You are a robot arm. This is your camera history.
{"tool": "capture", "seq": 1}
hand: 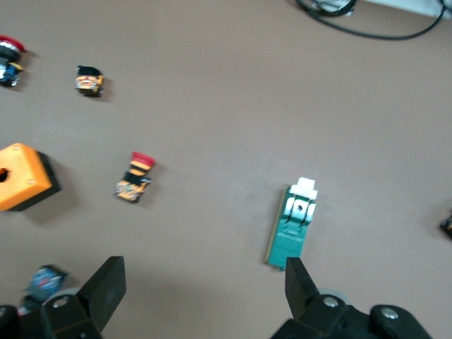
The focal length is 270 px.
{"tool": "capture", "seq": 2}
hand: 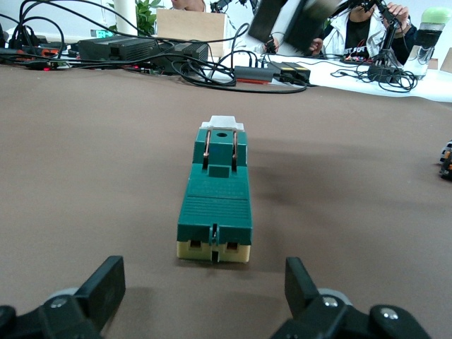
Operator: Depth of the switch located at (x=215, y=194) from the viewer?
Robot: approximately 17.9 centimeters
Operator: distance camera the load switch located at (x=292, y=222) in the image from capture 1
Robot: approximately 40.5 centimeters
